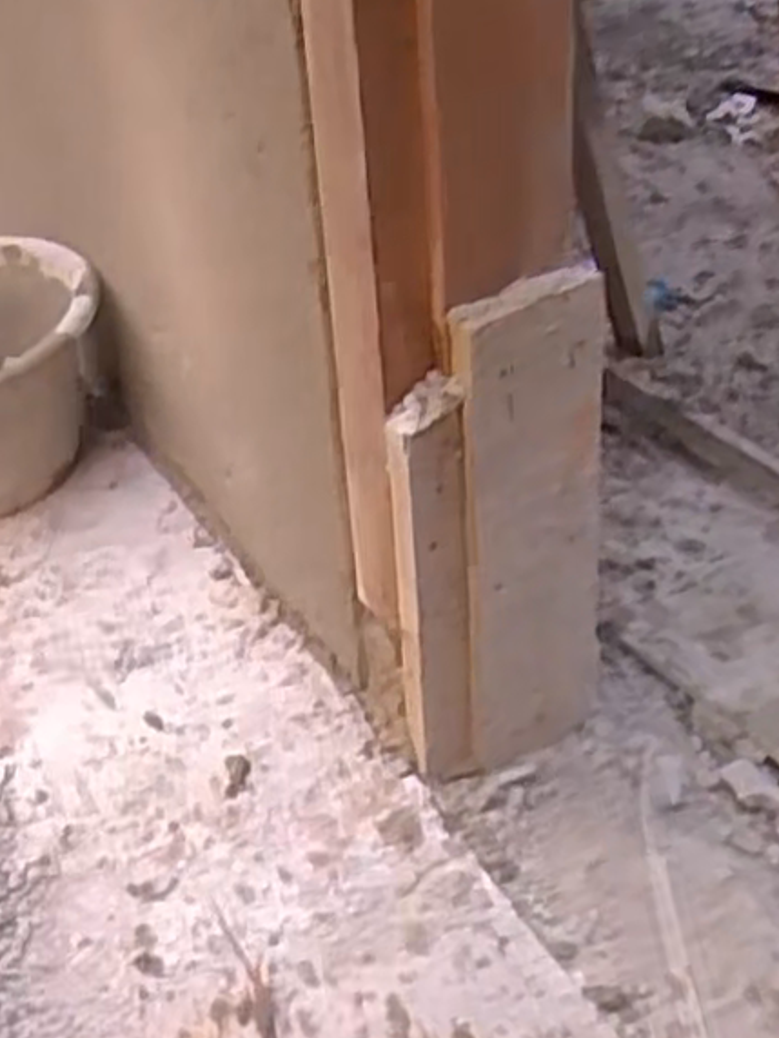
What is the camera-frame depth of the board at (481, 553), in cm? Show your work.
Edge pixels: (504, 288), (491, 769)
Physical size across the line of sight: about 28.2 cm
Size in pixels = sqrt((504 - 491)^2 + (769 - 288)^2) = 481 px
Focal length: about 1250 px
Distance = focal length * physical size / size in pixels = 1250 * 28.2 / 481 = 73.3 cm
